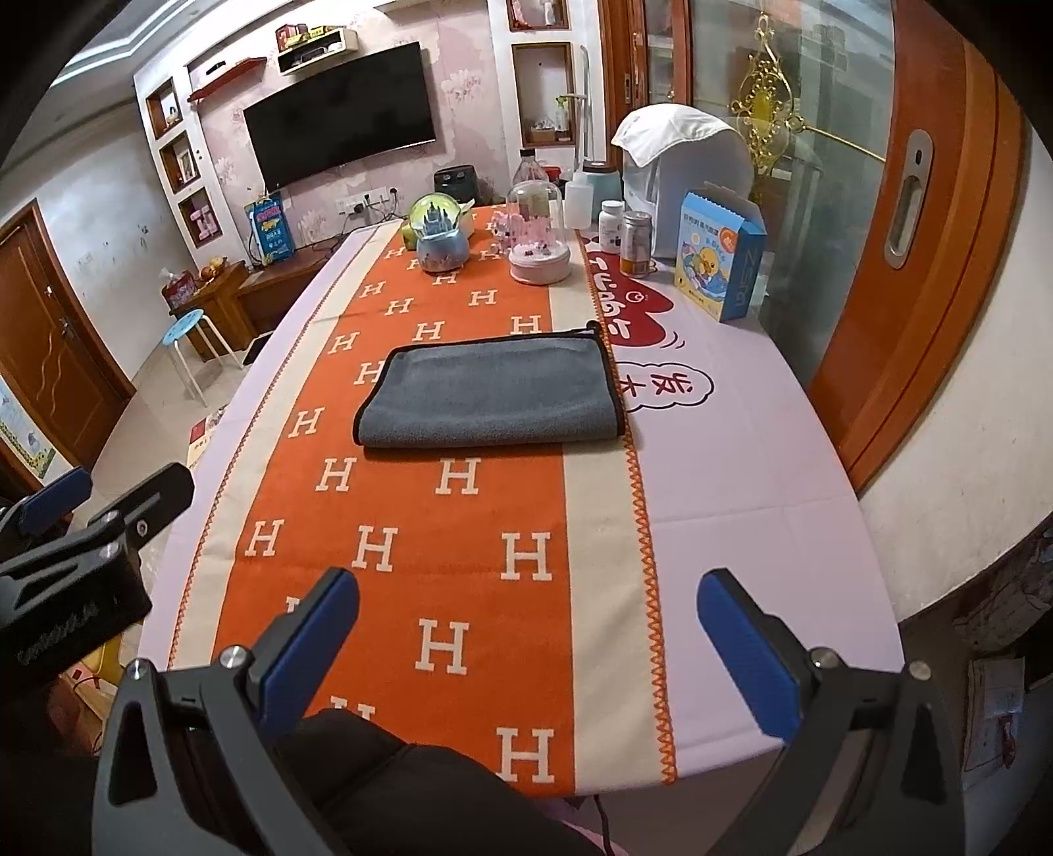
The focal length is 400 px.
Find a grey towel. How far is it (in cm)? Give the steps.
Location: (546, 388)
Endpoints: (358, 411), (612, 378)
Apparent span = sqrt((612 - 358)^2 + (411 - 378)^2) = 256 px
True span: about 29.7 cm
Distance = focal length * true span / apparent span = 400 * 29.7 / 256 = 46.4 cm
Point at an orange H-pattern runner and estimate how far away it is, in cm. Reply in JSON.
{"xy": [451, 542], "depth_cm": 36.4}
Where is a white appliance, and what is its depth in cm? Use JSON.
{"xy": [674, 147], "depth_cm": 47.8}
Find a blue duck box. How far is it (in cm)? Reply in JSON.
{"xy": [722, 227], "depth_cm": 44.9}
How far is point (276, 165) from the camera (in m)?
1.562
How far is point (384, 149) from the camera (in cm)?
164.0
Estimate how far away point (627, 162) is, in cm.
65.8
